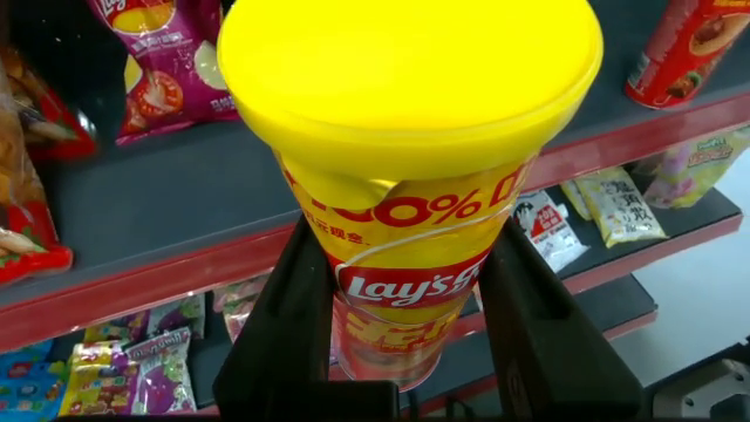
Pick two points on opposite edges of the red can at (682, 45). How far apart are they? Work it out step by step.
True size ≈ 6.4 cm
Edge pixels: (656, 31), (716, 63)
Apparent size = √((716 - 656)² + (63 - 31)²) = 68 px
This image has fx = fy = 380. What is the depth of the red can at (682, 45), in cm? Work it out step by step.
Distance = focal length · true size / apparent size = 380 · 6.4 / 68 = 35.8 cm
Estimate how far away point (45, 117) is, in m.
0.377
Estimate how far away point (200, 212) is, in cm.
33.2
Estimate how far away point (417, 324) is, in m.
0.106
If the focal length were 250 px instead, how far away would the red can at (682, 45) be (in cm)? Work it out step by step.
Distance = focal length · true size / apparent size = 250 · 6.4 / 68 = 23.5 cm
